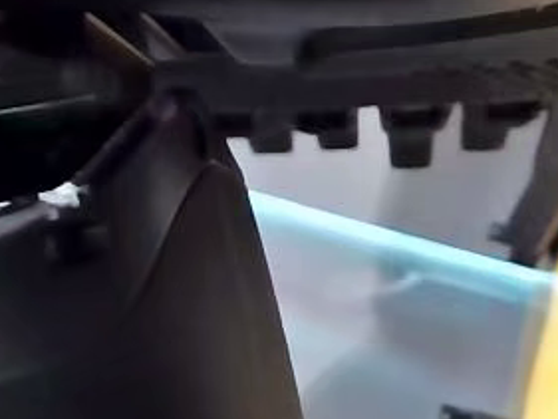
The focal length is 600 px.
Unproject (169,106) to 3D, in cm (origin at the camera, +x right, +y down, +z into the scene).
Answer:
(-1.3, -1.2, 7.2)

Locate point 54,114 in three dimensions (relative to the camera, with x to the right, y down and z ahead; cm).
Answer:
(-2.6, -1.1, 7.0)

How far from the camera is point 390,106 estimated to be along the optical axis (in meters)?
0.094

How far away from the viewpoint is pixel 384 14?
0.063 metres

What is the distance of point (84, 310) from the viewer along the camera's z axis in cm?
5.5

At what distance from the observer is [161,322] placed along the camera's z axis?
0.063 metres

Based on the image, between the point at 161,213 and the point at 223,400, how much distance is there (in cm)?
2.3

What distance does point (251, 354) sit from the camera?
78mm

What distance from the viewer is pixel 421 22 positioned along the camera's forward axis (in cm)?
6.9

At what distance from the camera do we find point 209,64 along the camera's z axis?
0.286 feet

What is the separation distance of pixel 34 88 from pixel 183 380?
37mm

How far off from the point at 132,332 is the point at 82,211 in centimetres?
1.3

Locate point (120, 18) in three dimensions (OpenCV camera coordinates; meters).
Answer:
(-0.019, -0.023, 0.074)

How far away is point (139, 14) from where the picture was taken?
0.069 m

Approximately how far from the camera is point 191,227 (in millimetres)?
70
